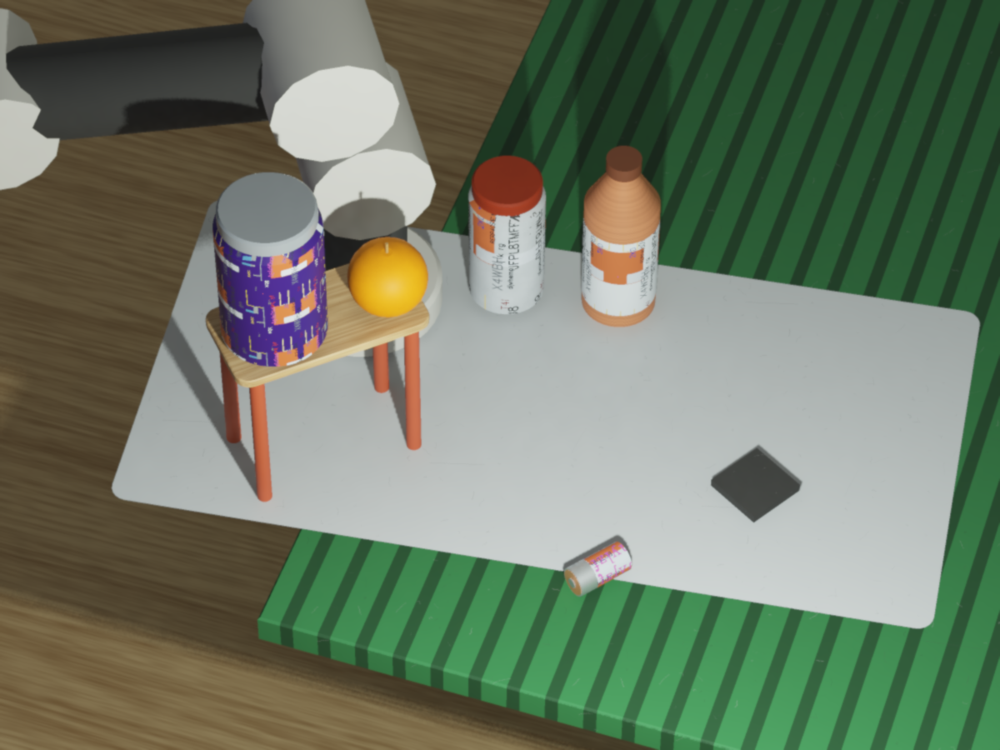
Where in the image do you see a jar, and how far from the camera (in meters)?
[270,269], 2.845 meters

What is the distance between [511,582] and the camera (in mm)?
3001

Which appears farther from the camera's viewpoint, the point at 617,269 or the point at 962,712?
the point at 617,269

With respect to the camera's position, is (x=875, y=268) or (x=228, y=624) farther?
(x=228, y=624)

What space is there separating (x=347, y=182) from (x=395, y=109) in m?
0.086

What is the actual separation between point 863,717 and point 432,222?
140.0 centimetres

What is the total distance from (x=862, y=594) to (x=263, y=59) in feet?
2.135

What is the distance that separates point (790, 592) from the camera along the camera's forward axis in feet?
9.827

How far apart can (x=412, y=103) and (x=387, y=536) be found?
1.360m

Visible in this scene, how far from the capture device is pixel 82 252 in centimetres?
415.8

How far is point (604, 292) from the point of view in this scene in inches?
124.07

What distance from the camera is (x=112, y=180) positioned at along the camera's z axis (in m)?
4.232

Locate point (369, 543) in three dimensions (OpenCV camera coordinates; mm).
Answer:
(-107, 139, 3026)

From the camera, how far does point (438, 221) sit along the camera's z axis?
419.2 centimetres

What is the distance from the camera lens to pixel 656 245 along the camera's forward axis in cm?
313.0

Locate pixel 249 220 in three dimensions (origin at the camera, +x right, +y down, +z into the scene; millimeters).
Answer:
(-194, -120, 2845)

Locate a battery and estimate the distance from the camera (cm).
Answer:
[597, 568], 298.0 cm

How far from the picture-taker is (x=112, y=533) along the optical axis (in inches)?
153.42

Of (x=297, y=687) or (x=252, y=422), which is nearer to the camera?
(x=252, y=422)
